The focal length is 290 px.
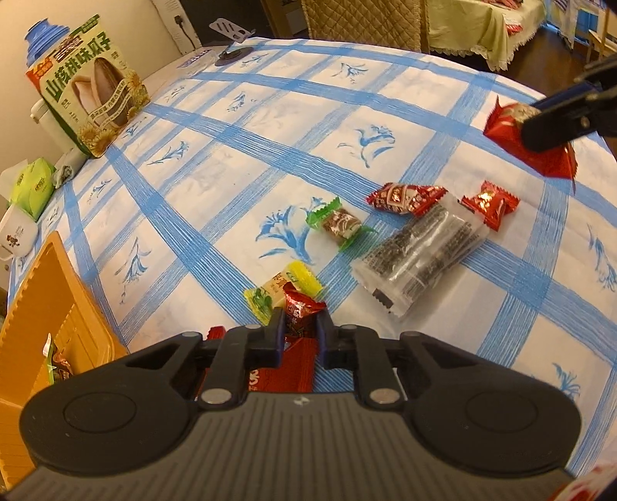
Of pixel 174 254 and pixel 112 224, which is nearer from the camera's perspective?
pixel 174 254

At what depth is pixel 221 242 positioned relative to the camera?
0.759ft

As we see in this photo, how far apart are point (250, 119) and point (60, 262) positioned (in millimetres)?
266

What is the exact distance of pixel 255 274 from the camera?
0.206 m

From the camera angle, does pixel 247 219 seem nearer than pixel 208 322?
No

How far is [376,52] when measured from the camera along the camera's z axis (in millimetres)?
352

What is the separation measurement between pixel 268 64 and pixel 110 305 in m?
0.430

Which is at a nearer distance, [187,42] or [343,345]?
[343,345]

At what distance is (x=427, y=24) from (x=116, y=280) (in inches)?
37.56

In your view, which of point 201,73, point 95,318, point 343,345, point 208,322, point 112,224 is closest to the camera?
point 343,345

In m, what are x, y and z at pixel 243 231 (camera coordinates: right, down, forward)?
(-0.047, -0.010, 0.232)

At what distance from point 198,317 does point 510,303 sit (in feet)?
0.713

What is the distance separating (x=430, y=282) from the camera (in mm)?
150

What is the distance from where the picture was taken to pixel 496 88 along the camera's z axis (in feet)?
0.824

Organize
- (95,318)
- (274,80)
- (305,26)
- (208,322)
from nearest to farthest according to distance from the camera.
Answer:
(95,318)
(208,322)
(274,80)
(305,26)

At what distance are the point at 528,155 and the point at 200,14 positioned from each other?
1.064m

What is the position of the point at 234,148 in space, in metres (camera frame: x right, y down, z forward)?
(-0.073, -0.105, 0.300)

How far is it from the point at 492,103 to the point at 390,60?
162 millimetres

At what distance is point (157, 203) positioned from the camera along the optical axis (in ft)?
0.955

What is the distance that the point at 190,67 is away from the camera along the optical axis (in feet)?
1.619

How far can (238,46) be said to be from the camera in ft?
1.788

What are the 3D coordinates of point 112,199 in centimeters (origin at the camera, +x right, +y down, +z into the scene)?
(-26.1, -6.2, 33.4)

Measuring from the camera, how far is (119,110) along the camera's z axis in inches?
17.87
